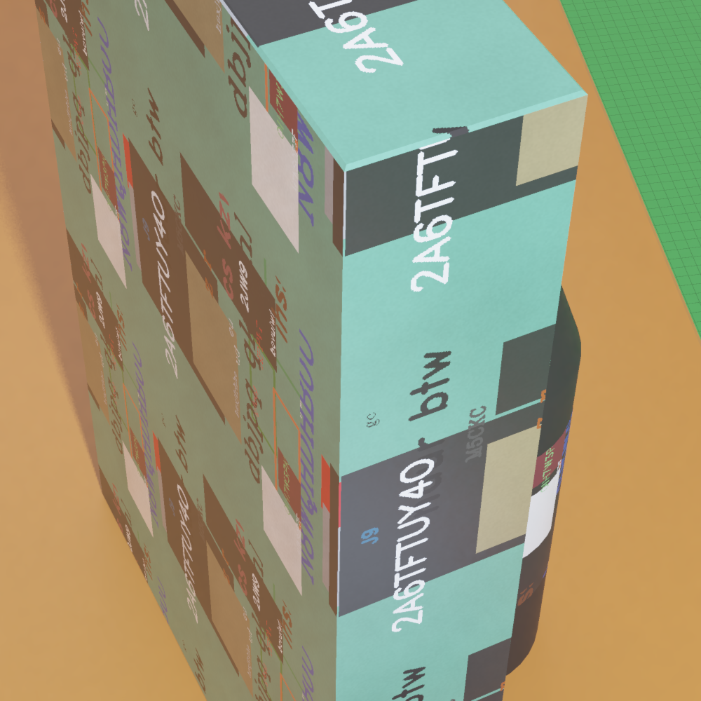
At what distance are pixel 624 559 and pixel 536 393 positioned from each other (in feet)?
0.872

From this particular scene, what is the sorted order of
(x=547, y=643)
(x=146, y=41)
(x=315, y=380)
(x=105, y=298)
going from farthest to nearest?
(x=547, y=643)
(x=105, y=298)
(x=146, y=41)
(x=315, y=380)

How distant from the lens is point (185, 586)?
0.571 m

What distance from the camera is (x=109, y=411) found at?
1.949 ft

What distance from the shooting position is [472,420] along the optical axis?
1.271 ft

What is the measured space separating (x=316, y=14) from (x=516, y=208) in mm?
53

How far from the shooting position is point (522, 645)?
0.604 metres

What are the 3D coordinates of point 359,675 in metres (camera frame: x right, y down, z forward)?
(0.002, 0.078, 0.440)

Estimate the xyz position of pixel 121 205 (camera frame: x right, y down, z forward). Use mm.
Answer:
(-61, -38, 483)

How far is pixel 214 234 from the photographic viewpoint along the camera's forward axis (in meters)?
0.407

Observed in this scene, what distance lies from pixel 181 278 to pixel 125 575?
213mm

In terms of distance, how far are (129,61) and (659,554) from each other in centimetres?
30.5

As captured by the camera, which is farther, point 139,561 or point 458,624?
point 139,561

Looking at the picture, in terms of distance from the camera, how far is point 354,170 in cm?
31.8

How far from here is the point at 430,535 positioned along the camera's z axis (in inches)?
16.19

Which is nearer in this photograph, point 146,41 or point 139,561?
point 146,41

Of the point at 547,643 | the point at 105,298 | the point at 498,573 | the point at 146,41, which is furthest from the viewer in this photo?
the point at 547,643

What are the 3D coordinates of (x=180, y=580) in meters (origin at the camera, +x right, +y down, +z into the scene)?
(-0.054, 0.073, 0.576)

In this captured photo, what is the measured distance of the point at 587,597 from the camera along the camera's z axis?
63.2 cm

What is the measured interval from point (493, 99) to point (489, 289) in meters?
0.044

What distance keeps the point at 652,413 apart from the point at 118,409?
21.8 centimetres

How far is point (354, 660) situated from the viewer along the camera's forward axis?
0.434 m

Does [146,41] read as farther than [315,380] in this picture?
Yes
